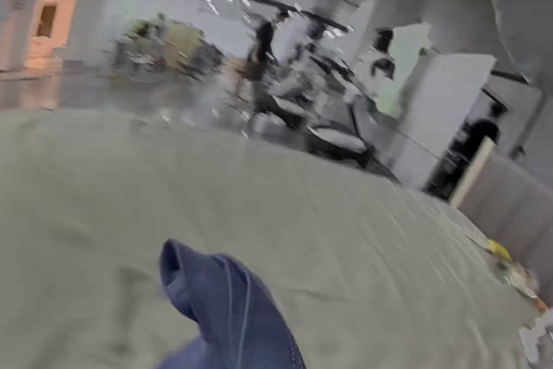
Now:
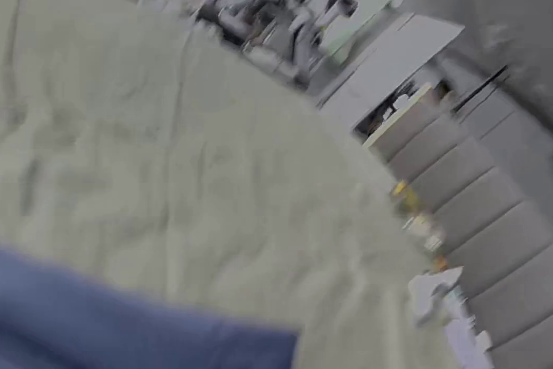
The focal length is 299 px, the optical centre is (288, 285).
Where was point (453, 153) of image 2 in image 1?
[528, 200]
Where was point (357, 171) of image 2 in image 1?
[458, 249]
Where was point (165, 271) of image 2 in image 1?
out of view
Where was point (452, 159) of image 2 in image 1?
[529, 205]
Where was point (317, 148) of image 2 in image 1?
[426, 243]
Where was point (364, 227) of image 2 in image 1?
[479, 306]
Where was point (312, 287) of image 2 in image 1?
out of view
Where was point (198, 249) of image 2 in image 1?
out of view
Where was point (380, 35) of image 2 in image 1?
[421, 79]
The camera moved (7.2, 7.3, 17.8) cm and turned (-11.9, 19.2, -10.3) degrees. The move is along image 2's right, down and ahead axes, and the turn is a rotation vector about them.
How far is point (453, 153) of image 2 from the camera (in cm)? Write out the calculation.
Same point in image 1: (528, 200)
Lens distortion: too large to triangulate
Depth by eye ≈ 87.5 cm
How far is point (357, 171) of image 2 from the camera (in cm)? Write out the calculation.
Same point in image 1: (458, 249)
Lens distortion: too large to triangulate
Depth by eye ≈ 71.4 cm
